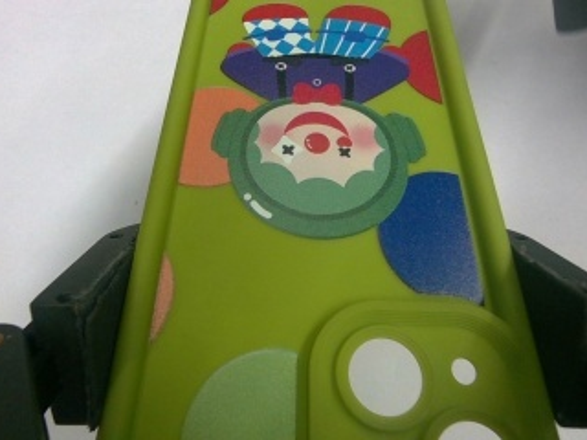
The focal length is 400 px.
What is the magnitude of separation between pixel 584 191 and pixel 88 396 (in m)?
0.254

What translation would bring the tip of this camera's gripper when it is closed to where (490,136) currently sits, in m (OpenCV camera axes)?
(0.108, -0.055, 0.117)

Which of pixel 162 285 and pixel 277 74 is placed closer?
pixel 162 285

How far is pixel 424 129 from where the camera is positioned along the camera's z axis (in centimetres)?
8.9

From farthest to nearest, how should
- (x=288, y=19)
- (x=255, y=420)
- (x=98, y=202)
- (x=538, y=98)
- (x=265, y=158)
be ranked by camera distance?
(x=538, y=98) → (x=98, y=202) → (x=288, y=19) → (x=265, y=158) → (x=255, y=420)

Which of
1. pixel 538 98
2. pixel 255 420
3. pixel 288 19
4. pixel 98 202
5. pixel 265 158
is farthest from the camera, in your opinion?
pixel 538 98

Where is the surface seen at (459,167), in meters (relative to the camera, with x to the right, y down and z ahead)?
(0.034, -0.011, 0.084)

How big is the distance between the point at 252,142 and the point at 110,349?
0.048m

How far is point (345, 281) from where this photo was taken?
0.072 metres

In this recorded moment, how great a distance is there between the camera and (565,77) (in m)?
0.256

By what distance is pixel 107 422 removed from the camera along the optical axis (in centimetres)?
6.0

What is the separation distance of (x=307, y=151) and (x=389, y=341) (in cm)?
4.1

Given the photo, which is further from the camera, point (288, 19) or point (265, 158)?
point (288, 19)

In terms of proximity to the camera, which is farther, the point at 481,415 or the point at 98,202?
the point at 98,202

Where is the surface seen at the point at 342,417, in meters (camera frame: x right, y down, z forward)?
(0.007, 0.030, 0.061)

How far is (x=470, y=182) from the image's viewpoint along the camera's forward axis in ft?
0.267

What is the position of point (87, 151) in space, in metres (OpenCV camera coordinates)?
(-0.107, -0.036, 0.201)

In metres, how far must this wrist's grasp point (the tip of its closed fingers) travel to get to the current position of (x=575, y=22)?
0.105

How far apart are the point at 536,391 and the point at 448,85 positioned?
0.215 ft

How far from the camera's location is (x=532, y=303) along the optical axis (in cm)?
7.0

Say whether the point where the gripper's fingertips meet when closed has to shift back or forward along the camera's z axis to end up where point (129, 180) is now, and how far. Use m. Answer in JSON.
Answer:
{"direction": "forward", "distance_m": 0.083}

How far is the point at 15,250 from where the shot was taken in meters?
0.177

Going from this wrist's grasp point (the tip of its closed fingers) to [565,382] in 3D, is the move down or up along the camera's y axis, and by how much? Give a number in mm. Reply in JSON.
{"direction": "down", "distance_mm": 18}

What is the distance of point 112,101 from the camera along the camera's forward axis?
215mm

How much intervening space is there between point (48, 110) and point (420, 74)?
0.199 metres

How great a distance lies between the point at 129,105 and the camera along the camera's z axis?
0.215m
